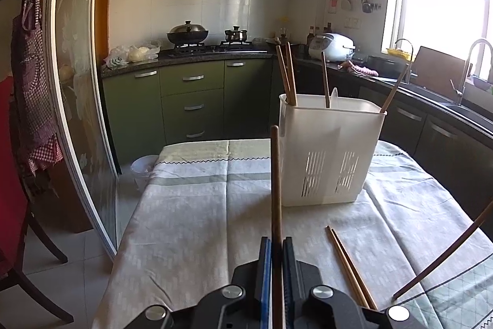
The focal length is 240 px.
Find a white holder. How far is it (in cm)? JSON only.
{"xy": [331, 152], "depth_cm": 32.1}
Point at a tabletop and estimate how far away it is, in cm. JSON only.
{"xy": [199, 212], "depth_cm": 34.7}
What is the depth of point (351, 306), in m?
0.068
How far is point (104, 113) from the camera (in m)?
1.325
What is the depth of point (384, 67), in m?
1.356
